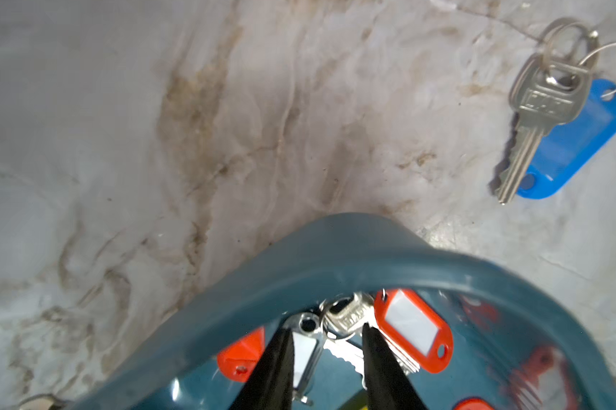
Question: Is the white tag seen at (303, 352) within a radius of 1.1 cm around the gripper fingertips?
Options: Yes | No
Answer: No

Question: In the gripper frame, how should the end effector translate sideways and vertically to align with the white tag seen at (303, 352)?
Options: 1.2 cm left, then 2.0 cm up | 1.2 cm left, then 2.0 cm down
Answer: 1.2 cm left, then 2.0 cm down

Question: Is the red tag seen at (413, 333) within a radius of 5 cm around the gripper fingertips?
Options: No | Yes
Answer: Yes

